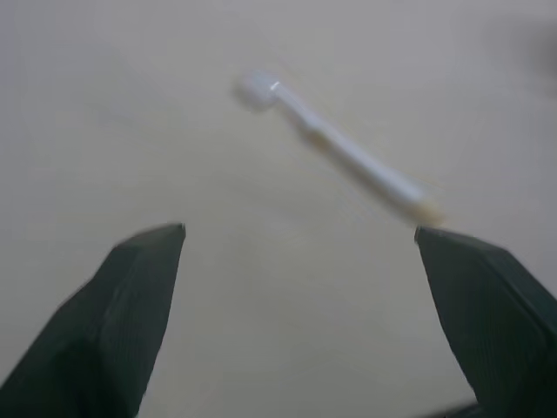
- depth gap point [365, 190] vs point [464, 353] (m): 0.140
- estimated depth of point [517, 300] (m): 0.062
- point [430, 258] depth from viewpoint (m): 0.094
- farther from viewpoint point [285, 97] vs point [145, 248]: point [285, 97]
- camera range to point [150, 245] (m): 0.076
